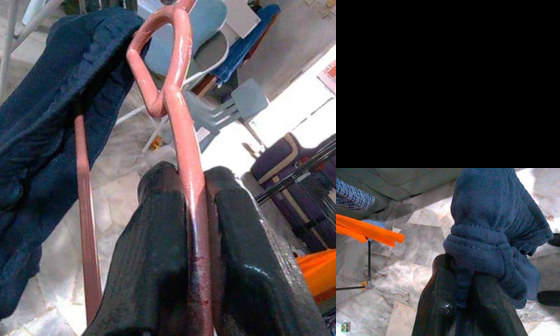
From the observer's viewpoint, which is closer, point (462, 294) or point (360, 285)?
point (462, 294)

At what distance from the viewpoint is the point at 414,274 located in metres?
0.962

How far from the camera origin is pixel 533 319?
657mm

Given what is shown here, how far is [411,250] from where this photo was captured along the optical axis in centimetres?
101.2

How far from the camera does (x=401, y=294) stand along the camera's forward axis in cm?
97.5

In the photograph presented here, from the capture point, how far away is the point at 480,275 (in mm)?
69

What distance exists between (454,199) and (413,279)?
0.933m

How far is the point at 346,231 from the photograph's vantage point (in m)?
0.649

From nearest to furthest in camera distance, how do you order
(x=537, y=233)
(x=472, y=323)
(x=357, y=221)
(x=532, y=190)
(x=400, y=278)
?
(x=472, y=323), (x=537, y=233), (x=357, y=221), (x=532, y=190), (x=400, y=278)

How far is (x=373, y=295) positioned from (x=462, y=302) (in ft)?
3.940

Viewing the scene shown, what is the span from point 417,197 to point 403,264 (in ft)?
1.710

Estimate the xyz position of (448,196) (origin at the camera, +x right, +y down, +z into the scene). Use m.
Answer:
(-0.002, -0.385, 0.977)

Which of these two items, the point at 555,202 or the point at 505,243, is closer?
the point at 505,243

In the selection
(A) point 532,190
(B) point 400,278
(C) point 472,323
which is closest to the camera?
(C) point 472,323

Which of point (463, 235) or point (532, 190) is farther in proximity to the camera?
point (532, 190)

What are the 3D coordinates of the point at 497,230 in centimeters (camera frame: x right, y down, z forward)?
(2.8, -1.2, 8.0)

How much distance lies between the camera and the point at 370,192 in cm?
96.2

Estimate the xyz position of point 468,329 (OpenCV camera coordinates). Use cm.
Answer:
(1.1, 4.2, 7.5)

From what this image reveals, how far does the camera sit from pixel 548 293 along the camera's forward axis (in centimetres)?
64.7

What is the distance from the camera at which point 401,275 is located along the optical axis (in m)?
1.004

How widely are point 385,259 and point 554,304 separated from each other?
1093 mm

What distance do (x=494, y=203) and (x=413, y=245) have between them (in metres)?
0.973
